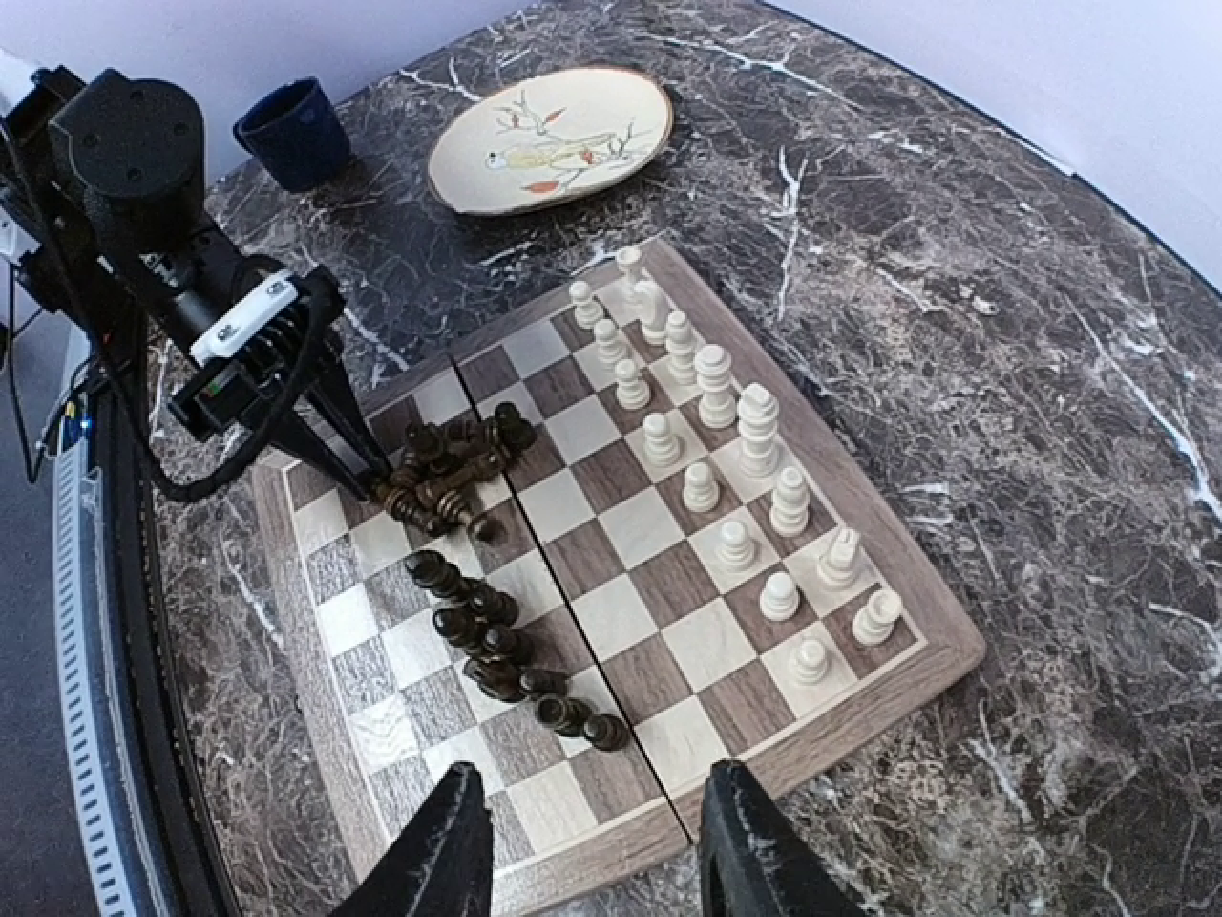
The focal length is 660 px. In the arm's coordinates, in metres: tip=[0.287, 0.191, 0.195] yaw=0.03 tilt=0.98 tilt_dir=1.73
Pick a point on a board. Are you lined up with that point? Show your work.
Board: pixel (663, 640)
Where the gripper would land if lowered vertically: (681, 797)
Offset right in the image ≈ -0.005 m
Offset up in the image ≈ 0.065 m
Image right, in the arm's axes = (cos(yaw), sin(yaw)) = (cos(0.03), sin(0.03)) = (1.000, 0.030)
Image up, in the arm's axes = (-sin(yaw), cos(yaw)) = (-0.030, 1.000)
Move = offset right · image right + offset up · image up = -0.005 · (1.000, 0.030) + 0.065 · (-0.030, 1.000) = (-0.007, 0.065) m
New position = tip + move = (0.287, 0.191) + (-0.007, 0.065) = (0.280, 0.256) m
Distance to move = √((-0.007)² + 0.065²) = 0.065 m
Lined up (within 0.02 m)? 0.065 ≥ 0.02, so no
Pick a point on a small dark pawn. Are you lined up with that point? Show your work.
Small dark pawn: pixel (506, 644)
Where the gripper would land if lowered vertically: (681, 797)
Offset right in the image ≈ -0.065 m
Offset up in the image ≈ 0.062 m
Image right, in the arm's axes = (cos(yaw), sin(yaw)) = (cos(0.03), sin(0.03)) = (1.000, 0.030)
Image up, in the arm's axes = (-sin(yaw), cos(yaw)) = (-0.030, 1.000)
Move = offset right · image right + offset up · image up = -0.065 · (1.000, 0.030) + 0.062 · (-0.030, 1.000) = (-0.067, 0.060) m
New position = tip + move = (0.287, 0.191) + (-0.067, 0.060) = (0.220, 0.251) m
Distance to move = √((-0.067)² + 0.060²) = 0.090 m
Lined up (within 0.02 m)? 0.090 ≥ 0.02, so no
